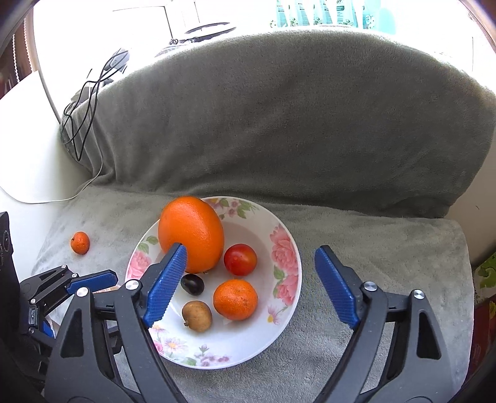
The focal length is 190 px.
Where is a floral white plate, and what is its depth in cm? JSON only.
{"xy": [229, 343], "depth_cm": 11.9}
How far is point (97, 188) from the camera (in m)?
0.346
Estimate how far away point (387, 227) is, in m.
0.179
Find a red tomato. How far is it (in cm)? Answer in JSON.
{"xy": [240, 258], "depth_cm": 16.4}
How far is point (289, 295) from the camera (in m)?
0.134
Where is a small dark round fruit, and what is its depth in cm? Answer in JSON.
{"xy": [192, 283], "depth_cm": 16.0}
